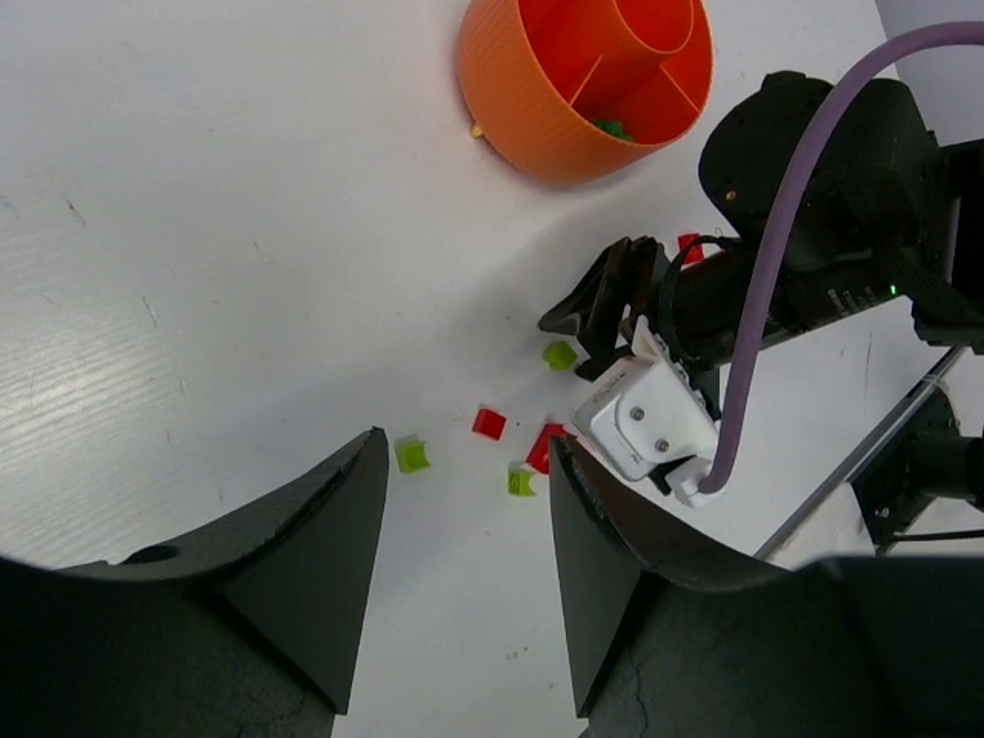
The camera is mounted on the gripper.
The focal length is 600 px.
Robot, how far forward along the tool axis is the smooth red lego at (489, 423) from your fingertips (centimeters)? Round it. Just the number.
14

